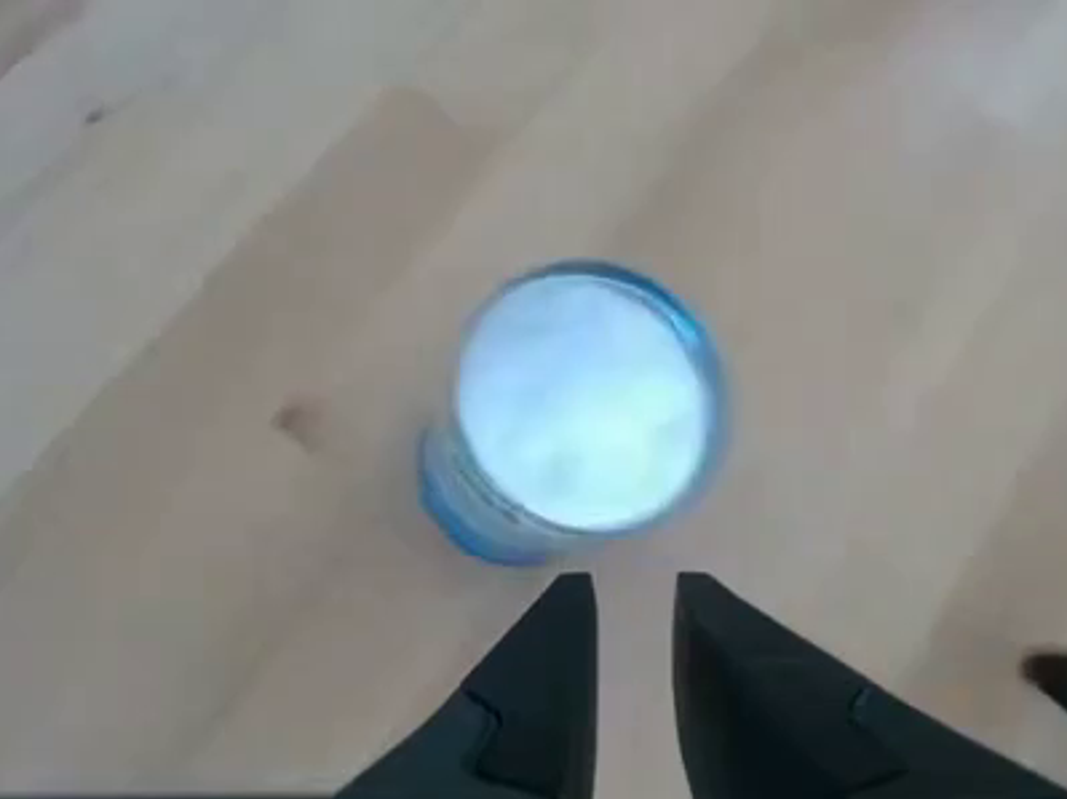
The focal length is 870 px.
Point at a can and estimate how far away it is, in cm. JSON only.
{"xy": [573, 439], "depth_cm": 20.5}
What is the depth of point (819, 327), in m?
0.337
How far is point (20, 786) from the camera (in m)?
0.251
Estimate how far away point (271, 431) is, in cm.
28.4
